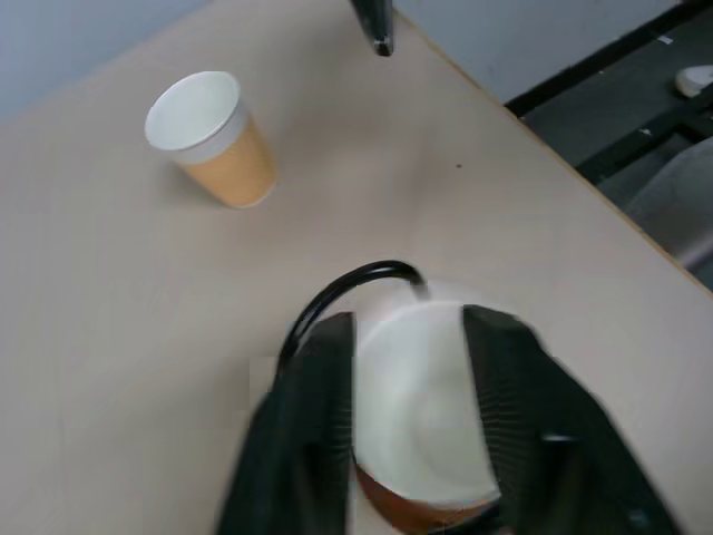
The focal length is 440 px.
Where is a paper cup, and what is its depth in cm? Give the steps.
Pixel: (198, 136)
Opposite edges: (167, 90), (275, 177)
Size in pixels = √((275 - 167)² + (177 - 90)²) = 139 px
True size ≈ 9.2 cm
Distance = focal length × true size / size in pixels = 440 × 9.2 / 139 = 29.1 cm
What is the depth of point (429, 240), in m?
0.282
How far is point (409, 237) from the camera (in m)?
0.286
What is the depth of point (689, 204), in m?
0.354
